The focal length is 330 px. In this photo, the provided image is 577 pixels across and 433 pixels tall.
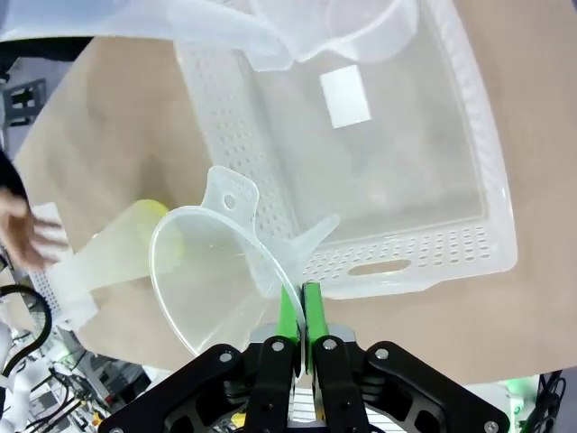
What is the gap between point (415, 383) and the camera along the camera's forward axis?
85mm

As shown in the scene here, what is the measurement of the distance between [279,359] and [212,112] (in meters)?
0.227

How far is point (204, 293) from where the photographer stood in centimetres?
17.7

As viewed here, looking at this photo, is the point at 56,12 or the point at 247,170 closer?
the point at 56,12

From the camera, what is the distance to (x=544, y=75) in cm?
19.6

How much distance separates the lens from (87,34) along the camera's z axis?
0.407ft

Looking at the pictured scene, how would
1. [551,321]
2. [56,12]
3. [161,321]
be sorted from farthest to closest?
[161,321] > [551,321] > [56,12]

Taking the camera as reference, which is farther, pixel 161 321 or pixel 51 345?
pixel 51 345

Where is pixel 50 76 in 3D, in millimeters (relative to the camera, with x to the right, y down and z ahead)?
(-1835, -1128, 1839)

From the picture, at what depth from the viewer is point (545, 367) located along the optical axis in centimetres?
26.3

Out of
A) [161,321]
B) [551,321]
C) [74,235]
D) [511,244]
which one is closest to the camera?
[511,244]

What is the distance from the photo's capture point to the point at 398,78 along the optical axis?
0.258 meters

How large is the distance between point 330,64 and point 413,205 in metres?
0.152

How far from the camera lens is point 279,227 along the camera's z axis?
1.066 ft

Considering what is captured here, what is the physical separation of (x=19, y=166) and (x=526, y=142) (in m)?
1.052

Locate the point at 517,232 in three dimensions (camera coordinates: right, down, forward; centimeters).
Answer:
(20.8, 0.8, 24.9)

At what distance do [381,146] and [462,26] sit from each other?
0.444ft

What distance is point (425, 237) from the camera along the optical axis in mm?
285

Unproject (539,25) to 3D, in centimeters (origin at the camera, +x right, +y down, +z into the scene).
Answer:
(21.5, -17.0, 18.2)

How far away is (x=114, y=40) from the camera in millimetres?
384

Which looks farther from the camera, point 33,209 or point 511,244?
point 33,209

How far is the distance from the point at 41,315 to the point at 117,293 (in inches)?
60.21

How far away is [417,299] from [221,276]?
22.3 centimetres
